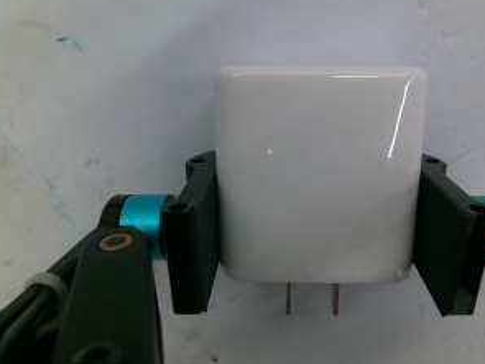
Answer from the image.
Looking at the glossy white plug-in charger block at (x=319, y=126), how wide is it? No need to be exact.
Roughly 4 centimeters.
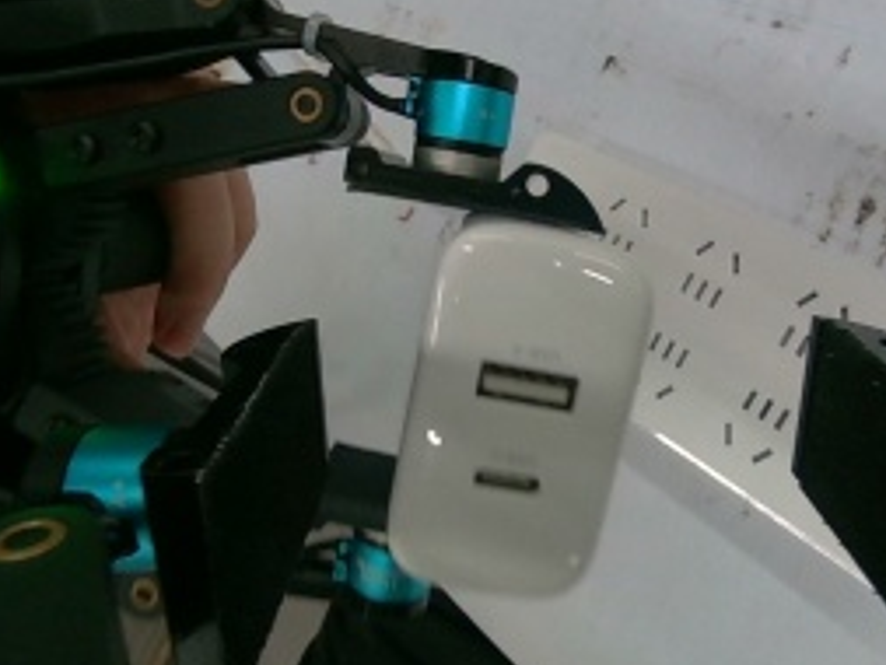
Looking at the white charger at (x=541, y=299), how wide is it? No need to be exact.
Roughly 2 centimeters.
